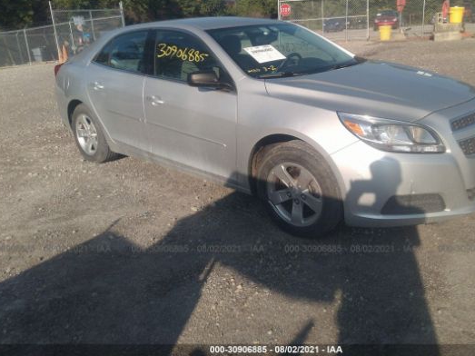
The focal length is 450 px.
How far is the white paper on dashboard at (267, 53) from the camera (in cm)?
400.4
